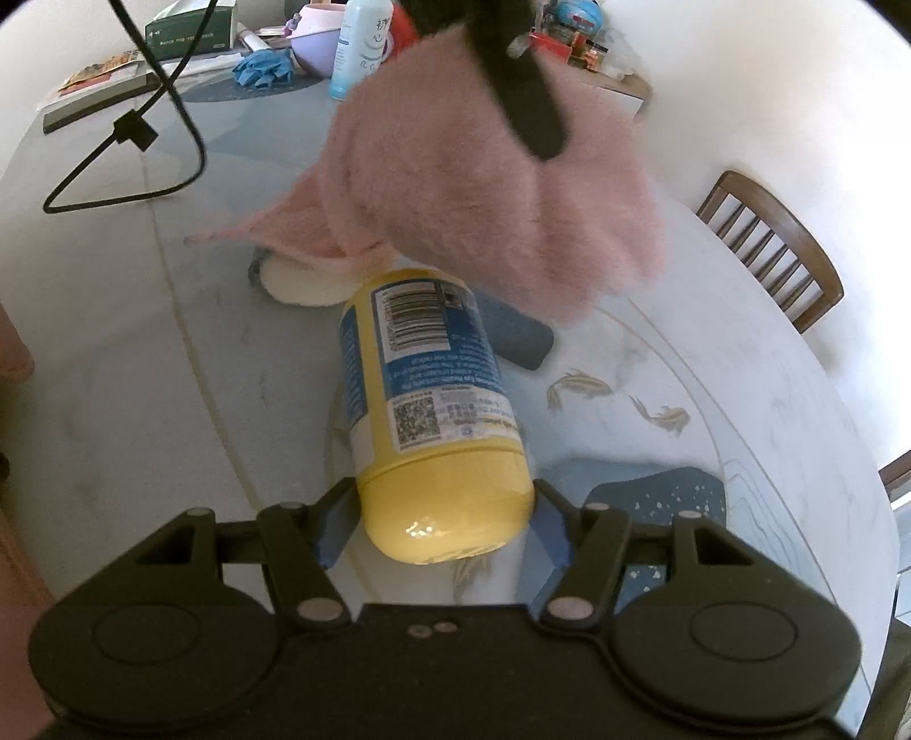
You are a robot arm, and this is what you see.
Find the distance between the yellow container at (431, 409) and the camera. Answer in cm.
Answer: 12.4
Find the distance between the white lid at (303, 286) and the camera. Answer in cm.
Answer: 21.0
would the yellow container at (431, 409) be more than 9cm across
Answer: No.
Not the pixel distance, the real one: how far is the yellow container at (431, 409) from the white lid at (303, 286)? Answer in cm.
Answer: 12.8
